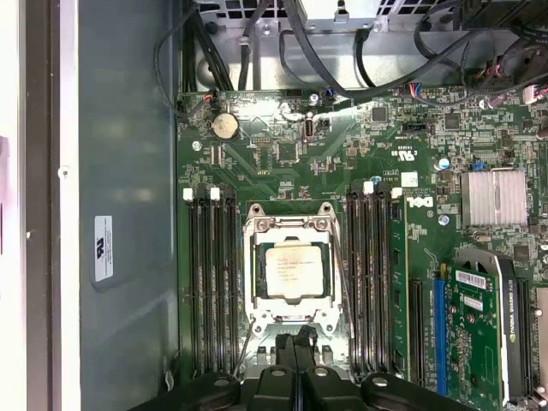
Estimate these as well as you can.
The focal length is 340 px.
1. How far is the graphics card at pixel (488, 335) from me, looking through this camera?
a: 0.205m
b: 0.318m
a
2. Pixel (70, 27) — depth?
a: 0.301m
b: 0.122m
c: 0.192m
b
3. Identify the one closer to the camera: pixel (437, 347) or pixel (34, 157).
a: pixel (34, 157)
b: pixel (437, 347)
a
4. Which one is farther, camera-wise: pixel (383, 75) or pixel (119, 173)?
a: pixel (119, 173)
b: pixel (383, 75)
b
5. Tell me the distance from the viewpoint to pixel (162, 339).
a: 0.510m
b: 0.249m
c: 0.122m
b
